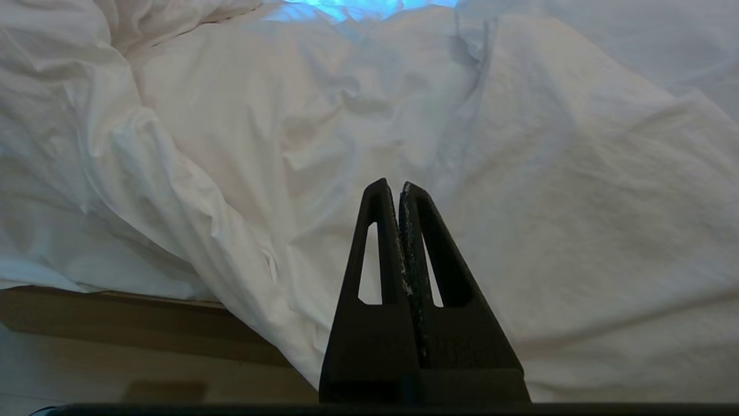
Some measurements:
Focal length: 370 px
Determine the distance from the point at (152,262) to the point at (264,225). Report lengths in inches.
9.3 in
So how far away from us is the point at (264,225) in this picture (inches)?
14.8 in
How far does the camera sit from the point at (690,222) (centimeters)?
28.1 cm
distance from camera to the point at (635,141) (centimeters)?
26.9 cm
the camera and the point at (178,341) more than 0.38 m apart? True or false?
true
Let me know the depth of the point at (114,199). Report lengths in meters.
0.327 m
